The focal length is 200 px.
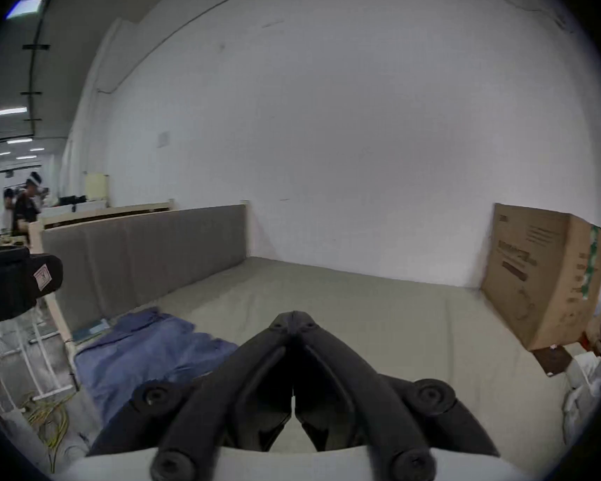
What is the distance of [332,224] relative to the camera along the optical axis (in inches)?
43.59

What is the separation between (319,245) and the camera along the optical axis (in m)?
1.159

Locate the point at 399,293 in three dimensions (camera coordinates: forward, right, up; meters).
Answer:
(0.858, 0.474, -0.252)

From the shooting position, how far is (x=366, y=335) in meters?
0.580

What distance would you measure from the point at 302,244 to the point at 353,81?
3.358 ft

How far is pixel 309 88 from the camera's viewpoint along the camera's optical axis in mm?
971

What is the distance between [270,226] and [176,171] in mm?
1090

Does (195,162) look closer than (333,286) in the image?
No

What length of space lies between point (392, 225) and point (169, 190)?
1862 millimetres

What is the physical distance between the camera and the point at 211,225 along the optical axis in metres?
0.958

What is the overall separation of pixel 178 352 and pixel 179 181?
60.90 inches

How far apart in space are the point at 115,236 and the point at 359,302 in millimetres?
982

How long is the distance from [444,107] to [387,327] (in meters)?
1.120

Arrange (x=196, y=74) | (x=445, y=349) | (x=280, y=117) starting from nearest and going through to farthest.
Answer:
(x=445, y=349)
(x=280, y=117)
(x=196, y=74)

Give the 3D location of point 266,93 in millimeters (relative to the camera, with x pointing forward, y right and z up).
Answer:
(1068, -217, 973)

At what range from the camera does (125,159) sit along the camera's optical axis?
1903mm

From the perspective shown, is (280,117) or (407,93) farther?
(280,117)

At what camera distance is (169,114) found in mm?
1424

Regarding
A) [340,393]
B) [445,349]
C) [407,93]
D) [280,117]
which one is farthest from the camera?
[280,117]

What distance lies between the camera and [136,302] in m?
0.581

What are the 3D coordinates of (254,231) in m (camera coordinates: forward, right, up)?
(1.310, -0.311, 0.058)

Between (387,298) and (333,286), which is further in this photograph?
(333,286)

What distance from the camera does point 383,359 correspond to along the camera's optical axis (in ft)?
1.536
